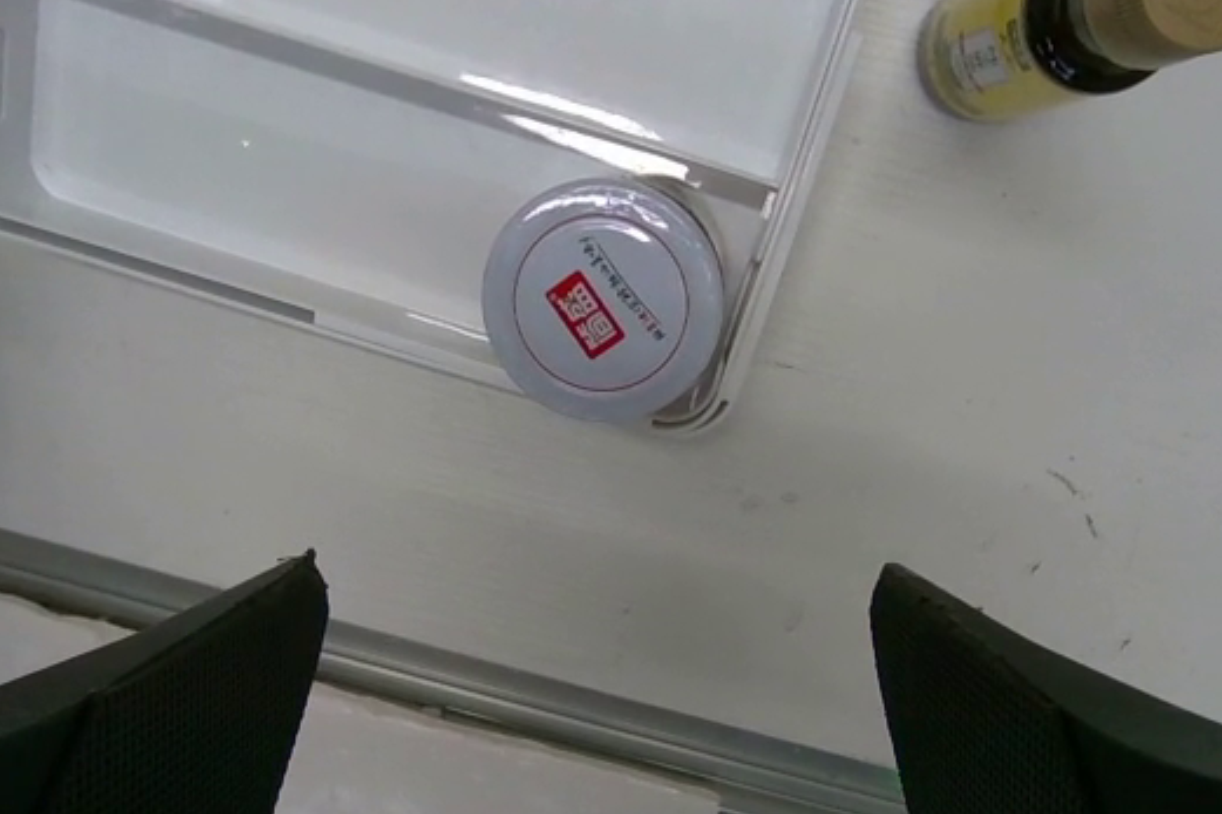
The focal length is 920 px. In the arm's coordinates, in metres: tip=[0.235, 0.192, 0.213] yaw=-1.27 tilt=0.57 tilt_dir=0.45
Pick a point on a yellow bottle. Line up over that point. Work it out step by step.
Yellow bottle: at (1073, 19)
Spot straight below the gripper: (646, 426)
Offset right in the picture ≈ 0.089 m
Offset up in the picture ≈ 0.095 m
Picture right, in the arm's axes = (cos(yaw), sin(yaw)) = (cos(-1.27), sin(-1.27)) = (0.296, -0.955)
Picture up, in the arm's axes = (-sin(yaw), cos(yaw)) = (0.955, 0.296)
Move = offset right × picture right + offset up × picture up = 0.089 × (0.296, -0.955) + 0.095 × (0.955, 0.296) = (0.117, -0.057) m
New position = tip + move = (0.235, 0.192) + (0.117, -0.057) = (0.352, 0.135) m
Length of the move = √(0.117² + (-0.057)²) = 0.130 m
Lined up to begin with (within 0.02 m)? 0.130 ≥ 0.02, so no
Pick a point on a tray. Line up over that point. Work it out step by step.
Tray: at (282, 113)
Spot straight below the gripper: (646, 426)
Offset right in the picture ≈ -0.137 m
Offset up in the picture ≈ 0.082 m
Picture right, in the arm's axes = (cos(yaw), sin(yaw)) = (cos(-1.27), sin(-1.27)) = (0.296, -0.955)
Picture up, in the arm's axes = (-sin(yaw), cos(yaw)) = (0.955, 0.296)
Move = offset right × picture right + offset up × picture up = -0.137 × (0.296, -0.955) + 0.082 × (0.955, 0.296) = (0.038, 0.155) m
New position = tip + move = (0.235, 0.192) + (0.038, 0.155) = (0.273, 0.347) m
Length of the move = √(0.038² + 0.155²) = 0.160 m
Lined up to begin with (within 0.02 m)? 0.160 ≥ 0.02, so no
